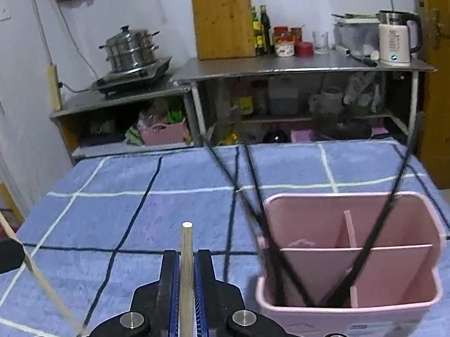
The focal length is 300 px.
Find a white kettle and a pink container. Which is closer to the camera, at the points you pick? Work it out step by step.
White kettle: at (396, 48), depth ~ 90.5 cm
Pink container: at (159, 135), depth ~ 136.6 cm
Depths: 90.5 < 136.6
Answer: white kettle
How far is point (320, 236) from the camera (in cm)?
25.7
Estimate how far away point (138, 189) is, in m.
0.568
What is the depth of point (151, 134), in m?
1.375
